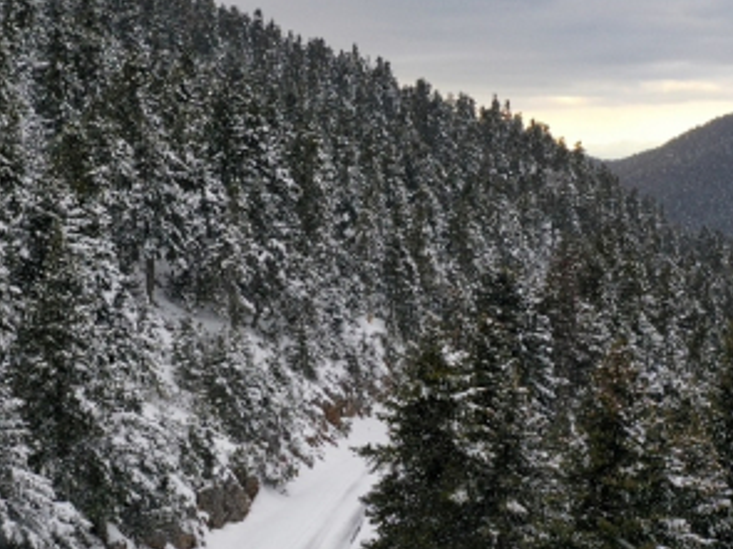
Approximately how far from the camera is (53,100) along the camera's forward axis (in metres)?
56.2

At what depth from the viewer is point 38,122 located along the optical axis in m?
54.8

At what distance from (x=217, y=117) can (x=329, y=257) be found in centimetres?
1425

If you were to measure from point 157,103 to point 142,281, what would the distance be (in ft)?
46.8

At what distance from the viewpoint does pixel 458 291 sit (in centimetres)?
6896

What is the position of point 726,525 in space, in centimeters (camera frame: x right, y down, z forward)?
(767, 538, 1652)

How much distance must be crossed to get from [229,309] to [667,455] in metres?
37.5

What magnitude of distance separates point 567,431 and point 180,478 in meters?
19.0

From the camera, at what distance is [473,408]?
21415 mm

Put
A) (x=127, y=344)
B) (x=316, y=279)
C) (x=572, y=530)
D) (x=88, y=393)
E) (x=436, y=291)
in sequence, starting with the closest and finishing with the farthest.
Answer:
(x=572, y=530), (x=88, y=393), (x=127, y=344), (x=316, y=279), (x=436, y=291)

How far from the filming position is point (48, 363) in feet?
81.4

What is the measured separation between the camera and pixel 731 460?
27.3m

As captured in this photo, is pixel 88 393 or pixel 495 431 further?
pixel 88 393

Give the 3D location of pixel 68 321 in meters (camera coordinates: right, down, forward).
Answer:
(-10.16, 1.62, 25.14)

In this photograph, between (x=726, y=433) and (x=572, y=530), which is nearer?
(x=572, y=530)

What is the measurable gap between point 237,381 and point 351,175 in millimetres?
40743

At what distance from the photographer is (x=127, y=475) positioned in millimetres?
27508

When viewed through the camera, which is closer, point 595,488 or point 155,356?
point 595,488

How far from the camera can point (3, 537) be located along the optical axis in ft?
72.6

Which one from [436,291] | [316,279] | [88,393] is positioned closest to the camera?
[88,393]

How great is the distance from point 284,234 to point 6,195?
24948 mm

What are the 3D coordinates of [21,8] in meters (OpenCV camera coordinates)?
(-31.66, -24.30, 68.00)

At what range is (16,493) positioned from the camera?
71.9 ft
